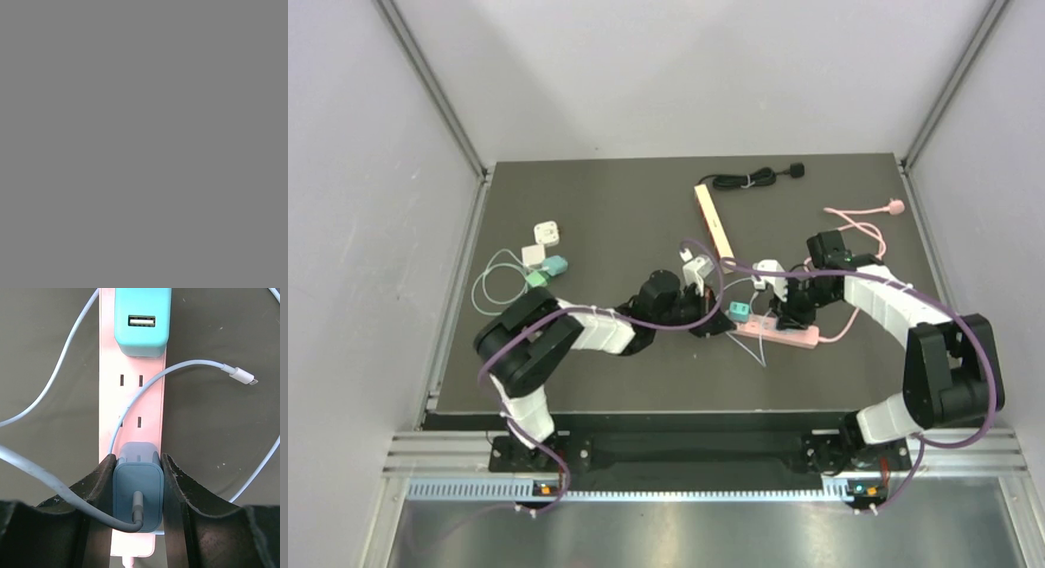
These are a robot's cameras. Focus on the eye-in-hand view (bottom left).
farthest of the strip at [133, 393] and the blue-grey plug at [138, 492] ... The strip.
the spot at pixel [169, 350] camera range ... 18 cm.
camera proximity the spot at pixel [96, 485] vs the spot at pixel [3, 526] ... The spot at pixel [3, 526].
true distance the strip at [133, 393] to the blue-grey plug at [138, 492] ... 7 cm.
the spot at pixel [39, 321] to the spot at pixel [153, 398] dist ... 11 cm.
